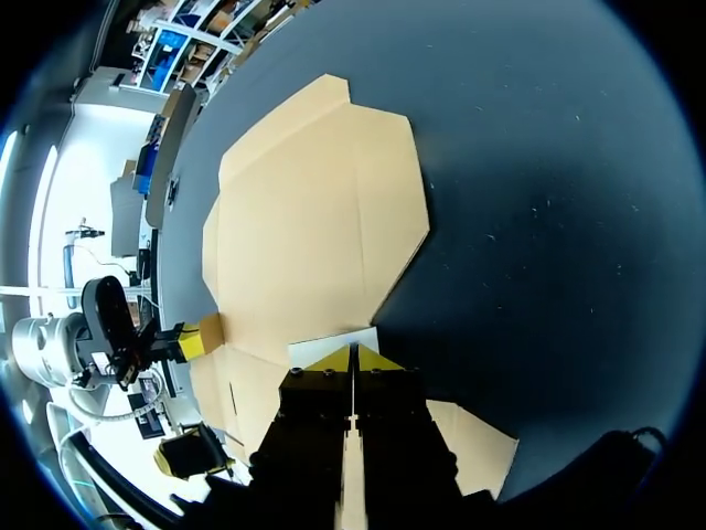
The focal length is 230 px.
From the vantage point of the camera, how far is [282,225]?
0.155m

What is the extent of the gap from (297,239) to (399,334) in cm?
8.7

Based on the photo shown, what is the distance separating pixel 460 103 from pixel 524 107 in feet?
0.111

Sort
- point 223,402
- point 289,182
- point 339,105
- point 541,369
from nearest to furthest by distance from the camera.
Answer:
point 541,369 < point 339,105 < point 289,182 < point 223,402

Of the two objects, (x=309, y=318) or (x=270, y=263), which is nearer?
(x=309, y=318)

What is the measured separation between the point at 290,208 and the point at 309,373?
111 mm

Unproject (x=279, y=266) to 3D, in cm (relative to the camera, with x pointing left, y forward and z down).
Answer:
(5.3, 15.6, 0.1)

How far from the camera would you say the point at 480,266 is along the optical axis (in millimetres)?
86

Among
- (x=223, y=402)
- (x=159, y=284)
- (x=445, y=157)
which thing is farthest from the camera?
(x=159, y=284)

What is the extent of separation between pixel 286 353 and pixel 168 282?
1.601ft

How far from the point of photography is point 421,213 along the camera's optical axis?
0.100 meters

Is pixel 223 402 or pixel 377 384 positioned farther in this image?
pixel 223 402

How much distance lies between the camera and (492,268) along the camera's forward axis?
0.083 meters

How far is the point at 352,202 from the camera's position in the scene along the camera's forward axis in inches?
4.80

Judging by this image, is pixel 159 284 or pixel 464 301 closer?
pixel 464 301

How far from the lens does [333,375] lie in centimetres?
7.7

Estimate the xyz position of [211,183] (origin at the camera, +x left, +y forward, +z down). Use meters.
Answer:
(0.193, 0.254, -0.110)

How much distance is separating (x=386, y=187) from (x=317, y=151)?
0.203 feet

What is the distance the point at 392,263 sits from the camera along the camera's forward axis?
108 mm

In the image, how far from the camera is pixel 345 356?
3.72 inches

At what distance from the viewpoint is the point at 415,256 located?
4.06 inches

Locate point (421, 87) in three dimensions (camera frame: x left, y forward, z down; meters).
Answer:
(-0.037, 0.098, -0.099)

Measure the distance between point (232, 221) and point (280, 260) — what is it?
94mm
